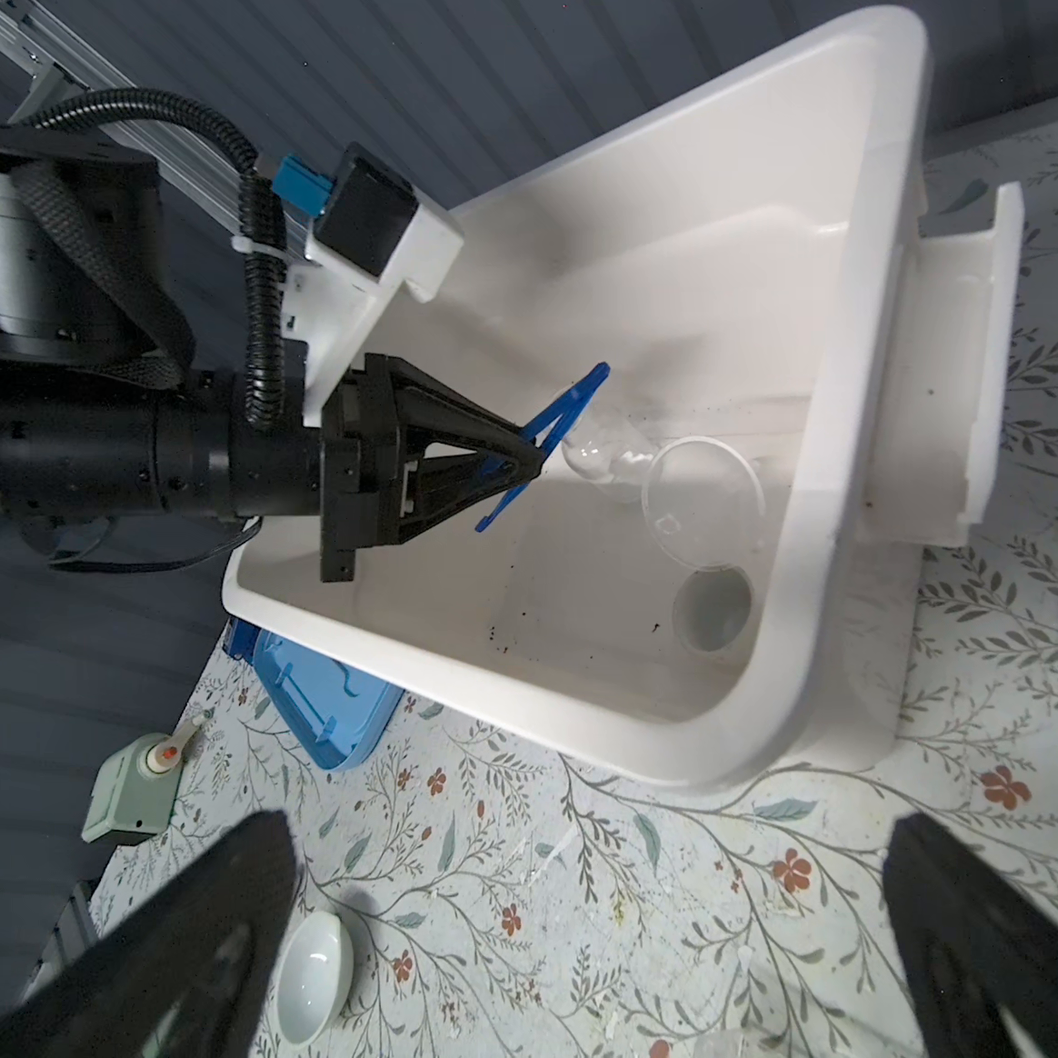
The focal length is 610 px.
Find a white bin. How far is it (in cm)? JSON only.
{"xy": [709, 253], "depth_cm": 29.8}
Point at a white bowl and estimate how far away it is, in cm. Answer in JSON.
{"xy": [315, 969], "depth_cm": 40.7}
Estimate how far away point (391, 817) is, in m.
0.426
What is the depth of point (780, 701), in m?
0.126
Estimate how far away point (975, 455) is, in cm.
14.3
